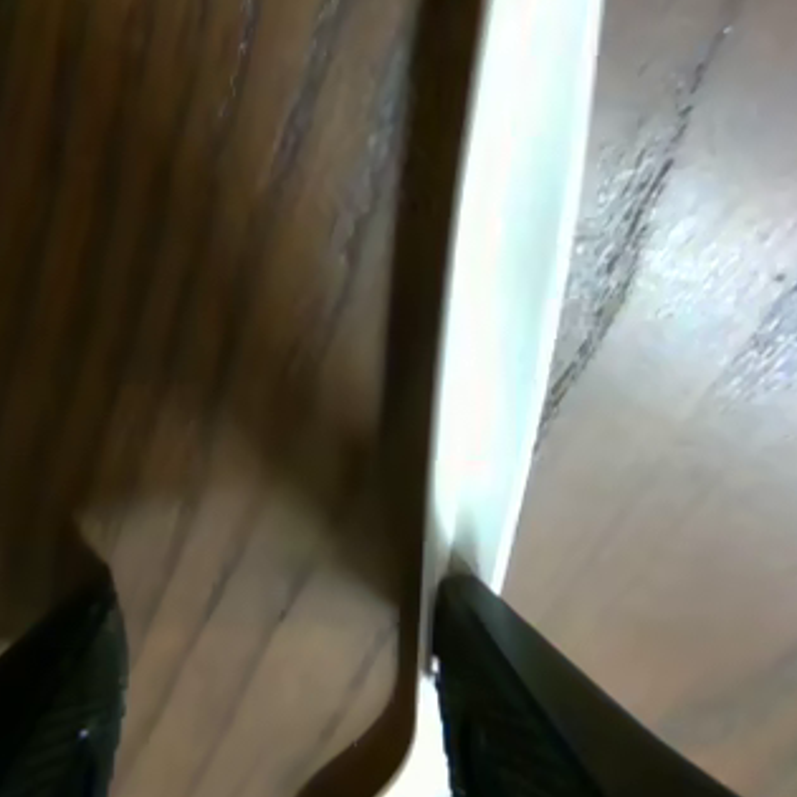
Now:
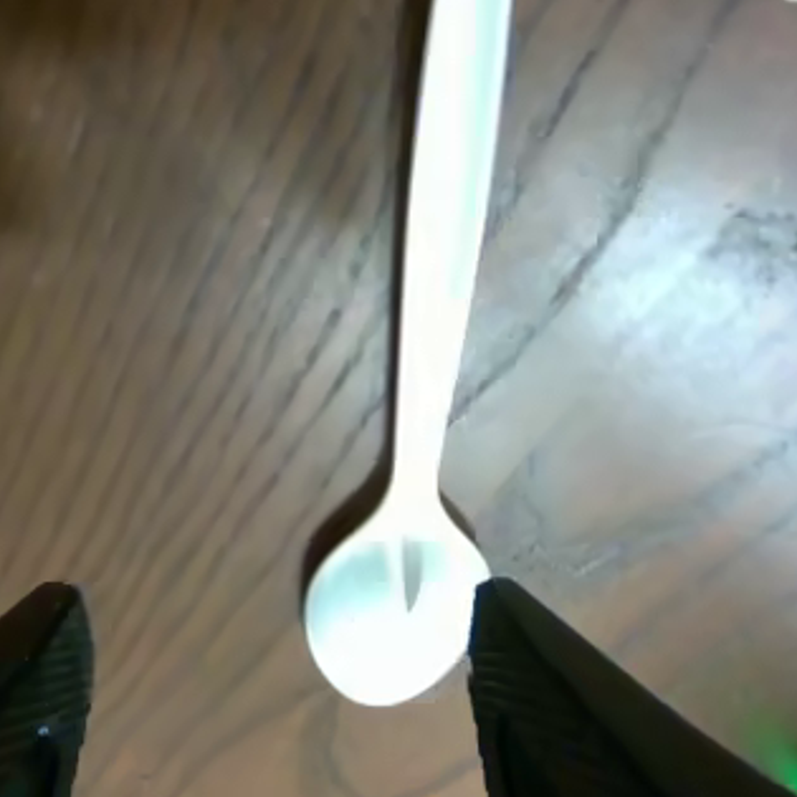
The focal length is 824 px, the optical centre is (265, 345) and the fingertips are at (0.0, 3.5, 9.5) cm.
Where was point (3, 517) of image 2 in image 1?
out of view
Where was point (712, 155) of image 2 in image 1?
[751, 191]
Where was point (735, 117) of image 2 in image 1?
[779, 134]
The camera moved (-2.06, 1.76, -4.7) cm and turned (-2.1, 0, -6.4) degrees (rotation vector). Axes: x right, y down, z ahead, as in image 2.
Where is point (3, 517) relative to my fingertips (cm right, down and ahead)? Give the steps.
In image 1: out of view, so can't triangulate
Depth by eye ≈ 15.7 cm
Right of the camera = (x − centre x) × depth / focal length = (3 − 265) × 15.7 / 824 = -5.0 cm
Down from the camera = (y − centre y) × depth / focal length = (517 − 345) × 15.7 / 824 = 3.3 cm
From the fingertips = (right, down, depth) − fingertips = (-5.0, 3.3, 15.7) − (0.0, 3.5, 9.5) = (-5.0, -0.2, 6.2) cm
Is that point where the fingertips would close? no
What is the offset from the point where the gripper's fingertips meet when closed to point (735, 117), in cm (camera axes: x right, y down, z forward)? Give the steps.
In image 1: (779, 134)
Lens distortion: small
With the camera's turn undone = (779, 134) rotated by (2.1, 0, 6.4) degrees = (806, 161)
Shift in x = 806 − 735 = 71 px
Pixels from centre = 806 − 265 = 541 px
Depth = (focal length × move right − pixels from centre × move ahead) / shift = (824 × (-2.06) − 541 × (-4.7)) / 71 = (-1697.44 − (-2542.7)) / 71 = 845.26 / 71 = 11.9 cm
Right of the camera = (x − centre x) × depth / focal length = (735 − 265) × 11.9 / 824 = 6.8 cm
Down from the camera = (y − centre y) × depth / focal length = (117 − 345) × 11.9 / 824 = -3.3 cm
From the fingertips = (right, down, depth) − fingertips = (6.8, -3.3, 11.9) − (0.0, 3.5, 9.5) = (6.8, -6.8, 2.4) cm
Is that point where the fingertips would close? no
